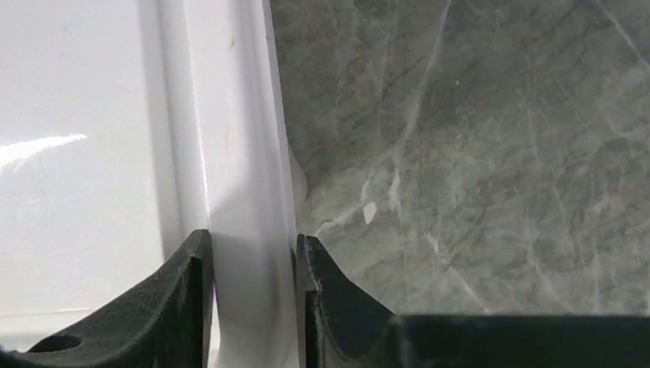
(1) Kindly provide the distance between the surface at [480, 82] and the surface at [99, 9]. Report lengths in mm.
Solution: The distance is about 193 mm.
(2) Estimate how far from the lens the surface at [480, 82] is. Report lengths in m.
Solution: The camera is 0.279 m from the surface at [480, 82].
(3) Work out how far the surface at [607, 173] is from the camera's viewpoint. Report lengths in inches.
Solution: Roughly 10.5 in.
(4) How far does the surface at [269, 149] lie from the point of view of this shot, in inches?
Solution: It's 5.7 in away.
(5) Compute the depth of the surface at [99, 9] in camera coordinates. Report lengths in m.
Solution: Maybe 0.152 m.
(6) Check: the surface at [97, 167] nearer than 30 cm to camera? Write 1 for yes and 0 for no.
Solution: 1
